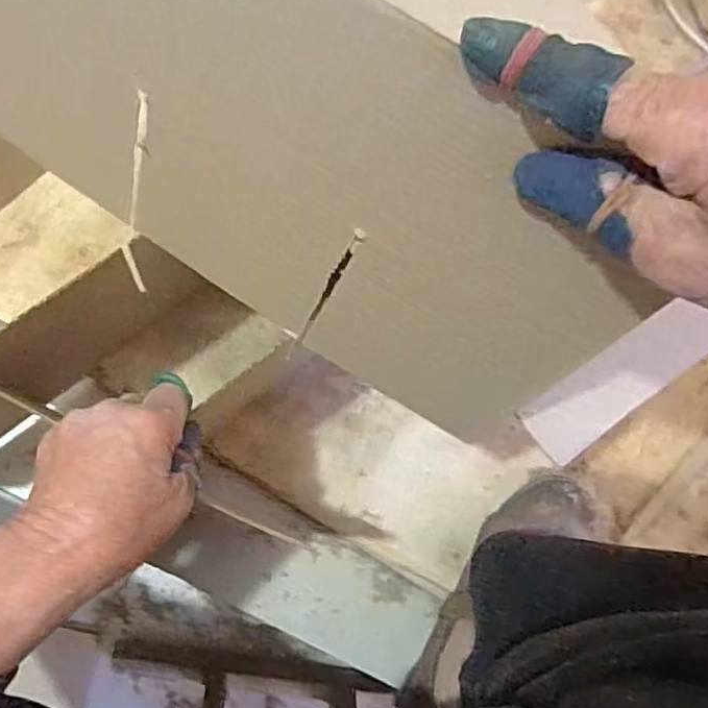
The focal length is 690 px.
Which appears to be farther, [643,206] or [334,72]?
[334,72]

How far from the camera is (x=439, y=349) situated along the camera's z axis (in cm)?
34.0

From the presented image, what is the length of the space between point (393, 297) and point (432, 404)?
0.068 m

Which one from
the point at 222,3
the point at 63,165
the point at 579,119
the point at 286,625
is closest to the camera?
the point at 579,119

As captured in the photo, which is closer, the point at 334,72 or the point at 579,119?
the point at 579,119

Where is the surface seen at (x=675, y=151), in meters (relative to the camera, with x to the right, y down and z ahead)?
(0.084, -0.054, 0.206)

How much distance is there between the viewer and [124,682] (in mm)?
653

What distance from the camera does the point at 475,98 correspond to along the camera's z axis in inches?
9.34

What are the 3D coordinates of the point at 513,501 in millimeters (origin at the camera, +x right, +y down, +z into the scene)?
(114, 110, 542)

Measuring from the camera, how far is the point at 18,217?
525 mm

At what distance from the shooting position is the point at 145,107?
29.7cm

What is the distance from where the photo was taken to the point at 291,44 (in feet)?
0.818

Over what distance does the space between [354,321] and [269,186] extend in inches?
3.15

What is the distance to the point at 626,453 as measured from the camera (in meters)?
0.558

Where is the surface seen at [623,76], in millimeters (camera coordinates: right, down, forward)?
(71, -76, 207)

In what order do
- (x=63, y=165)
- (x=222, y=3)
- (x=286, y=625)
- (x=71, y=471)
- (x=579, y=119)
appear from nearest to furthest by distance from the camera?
(x=579, y=119)
(x=222, y=3)
(x=71, y=471)
(x=63, y=165)
(x=286, y=625)

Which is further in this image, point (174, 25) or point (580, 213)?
point (174, 25)

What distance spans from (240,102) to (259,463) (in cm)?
30.5

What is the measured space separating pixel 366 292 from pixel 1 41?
20.9cm

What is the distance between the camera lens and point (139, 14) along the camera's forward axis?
0.265 m

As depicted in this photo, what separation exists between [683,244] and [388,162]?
104 millimetres

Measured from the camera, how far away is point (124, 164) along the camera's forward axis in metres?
0.332

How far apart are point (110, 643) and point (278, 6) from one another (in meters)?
0.624
